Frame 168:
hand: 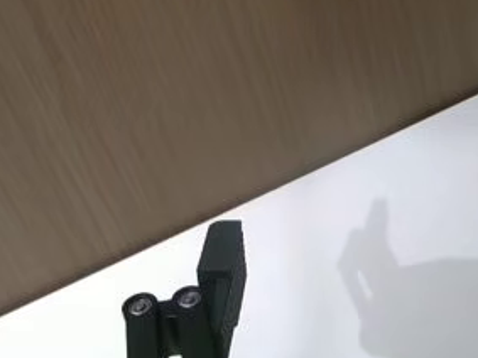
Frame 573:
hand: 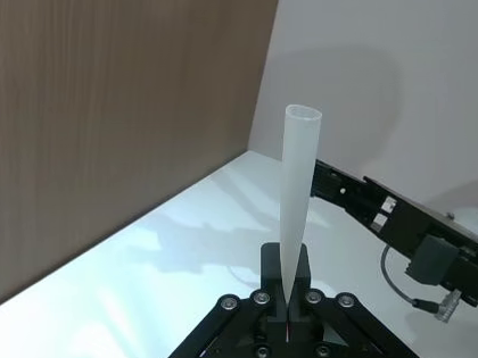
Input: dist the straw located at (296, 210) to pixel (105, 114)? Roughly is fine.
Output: The 3D distance between the straw located at (296, 210) and pixel (105, 114) comes to 0.38m.
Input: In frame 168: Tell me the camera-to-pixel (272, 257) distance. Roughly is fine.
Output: The range from the camera to pixel (272, 257) is 0.37m.
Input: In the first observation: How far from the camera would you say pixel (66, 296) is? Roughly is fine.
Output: Looking through the camera, pixel (66, 296) is about 0.41m away.
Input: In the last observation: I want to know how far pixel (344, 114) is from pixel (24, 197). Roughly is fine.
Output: From pixel (344, 114) to pixel (24, 197) it is 0.54m.
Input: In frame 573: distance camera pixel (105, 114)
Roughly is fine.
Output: Measured from the camera, pixel (105, 114) is 0.48m away.
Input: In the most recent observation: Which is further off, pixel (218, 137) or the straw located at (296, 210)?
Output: Of pixel (218, 137) and the straw located at (296, 210), the more remote from the camera is pixel (218, 137).
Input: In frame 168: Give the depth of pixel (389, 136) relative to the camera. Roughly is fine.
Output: Pixel (389, 136) sits 0.43m from the camera.
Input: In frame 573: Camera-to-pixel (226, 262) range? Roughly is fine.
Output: Pixel (226, 262) has a depth from the camera of 0.58m.
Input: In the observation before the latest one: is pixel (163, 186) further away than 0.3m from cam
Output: yes
